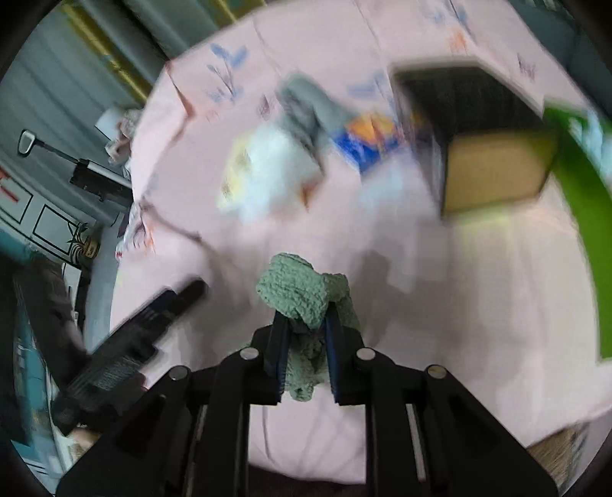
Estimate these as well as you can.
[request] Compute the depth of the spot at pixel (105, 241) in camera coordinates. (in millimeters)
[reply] 1567 millimeters
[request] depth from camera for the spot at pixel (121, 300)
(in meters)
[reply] 0.33 meters
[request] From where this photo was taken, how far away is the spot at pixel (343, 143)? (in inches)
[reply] 9 inches
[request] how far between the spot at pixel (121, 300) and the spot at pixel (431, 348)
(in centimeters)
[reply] 48 centimeters
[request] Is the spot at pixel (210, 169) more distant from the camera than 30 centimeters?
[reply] yes
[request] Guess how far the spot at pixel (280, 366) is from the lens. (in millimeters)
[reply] 74 millimeters
